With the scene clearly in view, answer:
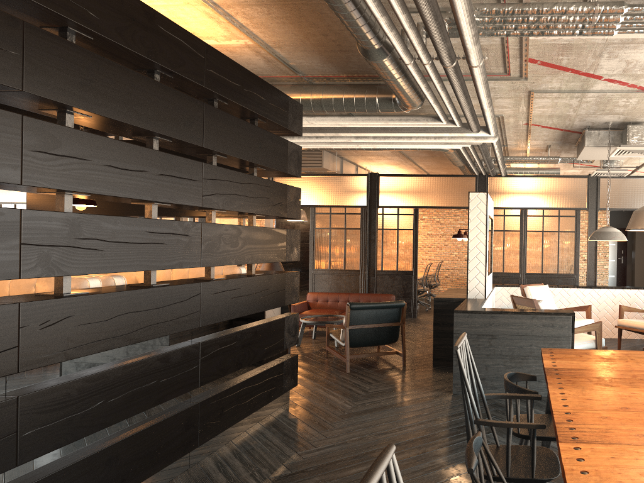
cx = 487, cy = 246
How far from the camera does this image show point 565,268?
10286 millimetres

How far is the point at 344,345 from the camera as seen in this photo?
241 inches

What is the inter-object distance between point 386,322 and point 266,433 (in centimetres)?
235

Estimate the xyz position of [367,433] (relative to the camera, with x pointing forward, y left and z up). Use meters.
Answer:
(4.05, 0.93, -1.44)

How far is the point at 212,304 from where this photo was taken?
3.50 meters

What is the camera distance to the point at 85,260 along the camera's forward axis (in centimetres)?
247

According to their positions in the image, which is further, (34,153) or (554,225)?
(554,225)

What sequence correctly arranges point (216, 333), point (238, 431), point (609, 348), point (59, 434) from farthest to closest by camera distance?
point (609, 348), point (238, 431), point (216, 333), point (59, 434)

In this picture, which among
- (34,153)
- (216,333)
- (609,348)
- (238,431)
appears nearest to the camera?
(34,153)

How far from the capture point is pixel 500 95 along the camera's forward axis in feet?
18.6

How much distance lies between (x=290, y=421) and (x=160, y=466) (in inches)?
51.8

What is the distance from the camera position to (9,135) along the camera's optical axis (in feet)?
6.87

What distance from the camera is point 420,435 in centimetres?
401

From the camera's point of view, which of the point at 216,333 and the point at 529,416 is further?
the point at 216,333

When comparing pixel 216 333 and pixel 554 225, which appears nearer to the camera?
pixel 216 333

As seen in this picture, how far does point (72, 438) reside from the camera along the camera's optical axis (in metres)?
2.41

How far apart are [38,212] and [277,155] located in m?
2.25

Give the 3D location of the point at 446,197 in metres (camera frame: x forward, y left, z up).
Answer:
(9.38, 0.75, 0.89)

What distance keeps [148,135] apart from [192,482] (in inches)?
82.0

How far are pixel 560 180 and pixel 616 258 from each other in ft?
25.5

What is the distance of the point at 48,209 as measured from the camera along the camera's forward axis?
4720mm

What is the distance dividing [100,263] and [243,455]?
5.59 feet

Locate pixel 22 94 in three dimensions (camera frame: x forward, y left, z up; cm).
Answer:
(220, 196, 64)
